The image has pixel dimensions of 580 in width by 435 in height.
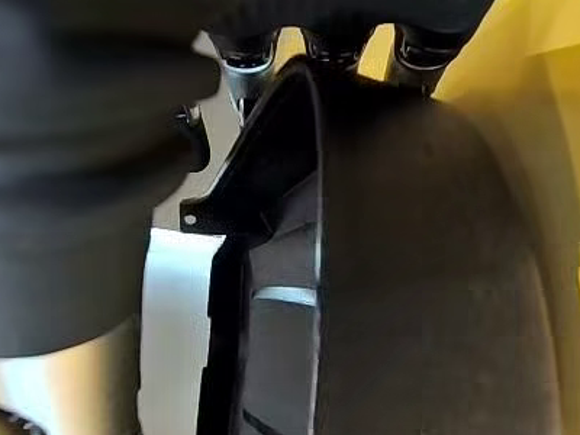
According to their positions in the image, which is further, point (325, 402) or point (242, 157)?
point (242, 157)

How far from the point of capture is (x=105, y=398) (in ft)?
0.24

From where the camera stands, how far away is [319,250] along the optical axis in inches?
3.04

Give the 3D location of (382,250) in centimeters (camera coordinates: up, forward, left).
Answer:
(-0.6, 7.8, -1.6)

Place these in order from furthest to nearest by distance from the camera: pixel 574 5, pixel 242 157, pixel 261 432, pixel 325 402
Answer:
1. pixel 261 432
2. pixel 242 157
3. pixel 574 5
4. pixel 325 402

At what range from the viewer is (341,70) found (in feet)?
0.34

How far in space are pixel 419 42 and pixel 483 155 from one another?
0.03m

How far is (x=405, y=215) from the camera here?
83mm

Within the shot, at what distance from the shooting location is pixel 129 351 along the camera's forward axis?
2.87 inches

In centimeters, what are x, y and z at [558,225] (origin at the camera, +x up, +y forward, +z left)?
(-0.2, 10.7, -6.4)

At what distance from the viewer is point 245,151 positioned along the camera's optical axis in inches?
5.87

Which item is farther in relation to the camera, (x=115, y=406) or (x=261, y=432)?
(x=261, y=432)

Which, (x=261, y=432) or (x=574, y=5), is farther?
(x=261, y=432)

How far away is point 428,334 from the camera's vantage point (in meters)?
0.08

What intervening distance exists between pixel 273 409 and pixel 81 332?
0.15 meters

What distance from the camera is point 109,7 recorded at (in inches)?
1.73

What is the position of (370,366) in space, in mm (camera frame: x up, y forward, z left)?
(-24, 71, -13)

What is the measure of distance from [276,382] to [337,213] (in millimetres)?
133

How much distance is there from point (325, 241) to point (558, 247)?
65 mm

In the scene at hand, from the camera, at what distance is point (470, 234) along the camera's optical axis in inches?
3.40

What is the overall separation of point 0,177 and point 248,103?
0.10 metres

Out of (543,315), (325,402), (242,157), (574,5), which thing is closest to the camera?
(325,402)

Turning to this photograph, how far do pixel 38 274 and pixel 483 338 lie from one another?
70 mm
